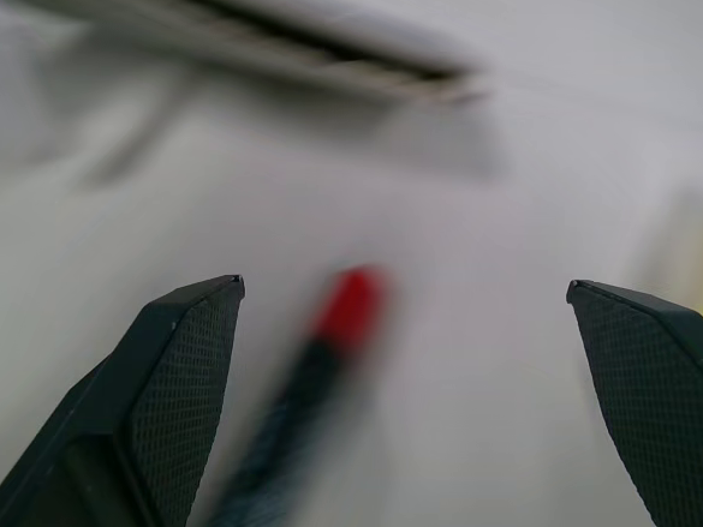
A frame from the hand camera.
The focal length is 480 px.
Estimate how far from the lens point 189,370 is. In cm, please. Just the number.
7.4
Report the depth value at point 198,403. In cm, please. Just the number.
7.6
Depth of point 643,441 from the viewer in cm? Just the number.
7.4
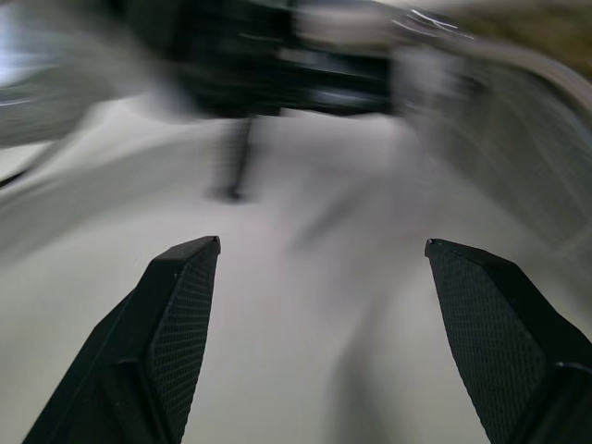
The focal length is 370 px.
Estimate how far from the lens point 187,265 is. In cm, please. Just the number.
7.4
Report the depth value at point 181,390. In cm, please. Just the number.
7.0
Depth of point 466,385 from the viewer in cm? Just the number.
8.1
